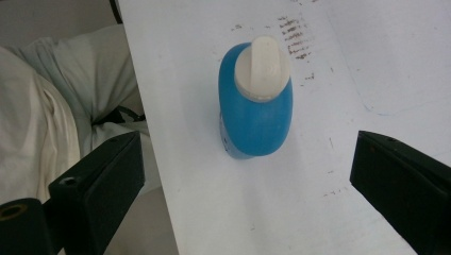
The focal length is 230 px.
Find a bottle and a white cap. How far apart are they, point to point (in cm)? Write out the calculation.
Bottle: pixel (255, 87), depth ≈ 13.0 cm
White cap: pixel (262, 66), depth ≈ 12.5 cm
Gap in the image plane ≈ 1.1 cm
Depth gap = 13.0 - 12.5 = 0.5 cm
Straight-line distance = √(gap in the image plane² + depth gap²) = √(1.1² + 0.5²) = 1.2 cm
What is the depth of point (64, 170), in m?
0.402
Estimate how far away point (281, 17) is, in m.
0.350
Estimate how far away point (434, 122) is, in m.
0.329
